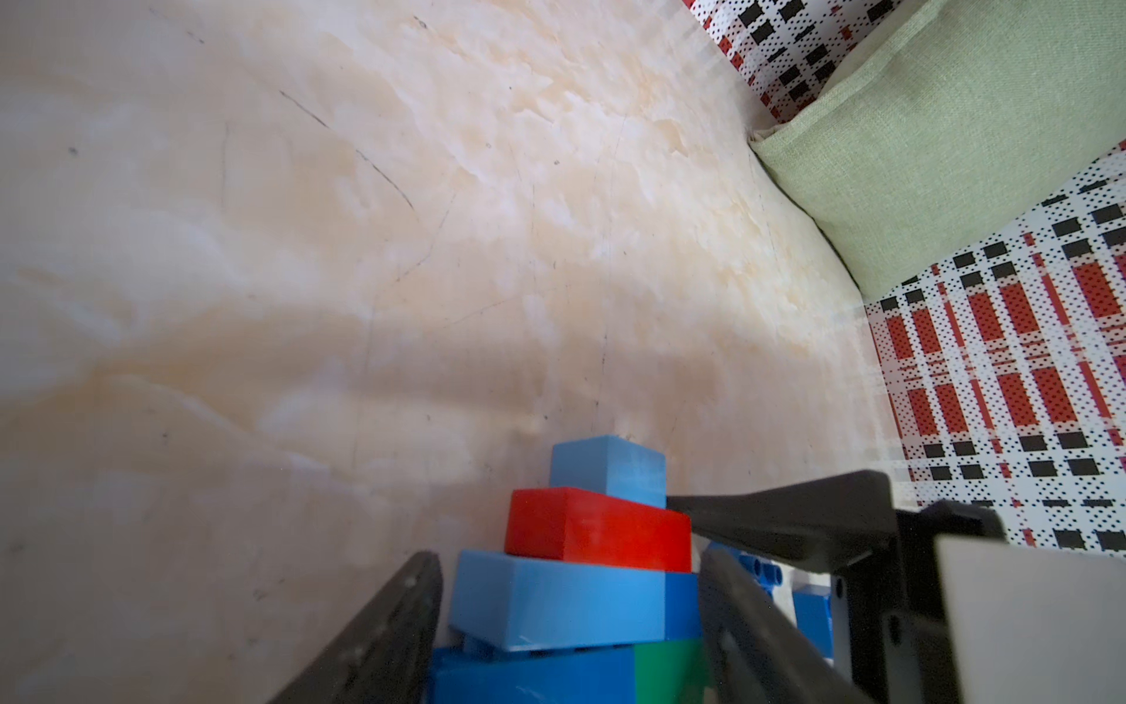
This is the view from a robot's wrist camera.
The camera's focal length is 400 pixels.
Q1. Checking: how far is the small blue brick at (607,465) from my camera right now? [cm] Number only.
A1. 13.4

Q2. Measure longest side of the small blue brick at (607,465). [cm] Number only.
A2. 4.3

